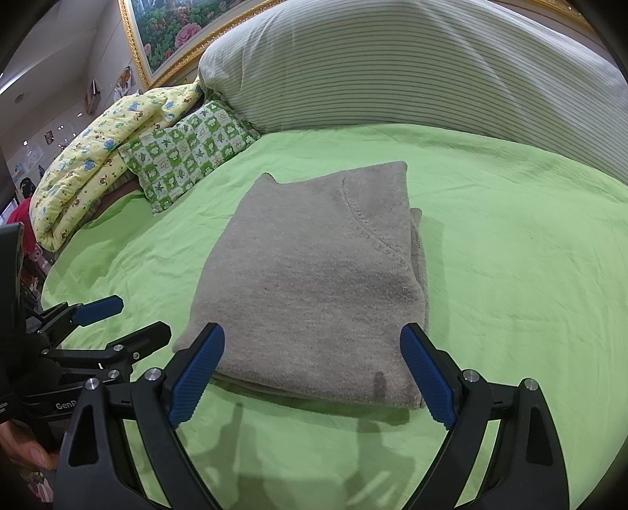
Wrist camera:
What's the extra depth of the spot at pixel x=184, y=237 beyond the spot at pixel x=403, y=191? (Unit: cm)
Around 15.0 cm
What's the spatial distance between the spot at pixel x=403, y=191 and the spot at pixel x=470, y=386? (Unit: cm)
Around 19.5 cm
Is the spot at pixel x=173, y=100 located more distant from the camera compared to the spot at pixel x=403, y=438? (yes/no)
Yes
farther from camera: the spot at pixel x=471, y=106 or the spot at pixel x=470, y=386?
The spot at pixel x=471, y=106
distance from camera to the spot at pixel x=421, y=95? (Unit: cm)
Around 32.5 cm
From the spot at pixel x=184, y=237, how far is the spot at pixel x=471, y=106? (Unit: cm)
Around 55.3 cm
The spot at pixel x=421, y=95 from the spot at pixel x=403, y=438, distance? (Unit: cm)
Around 48.4 cm
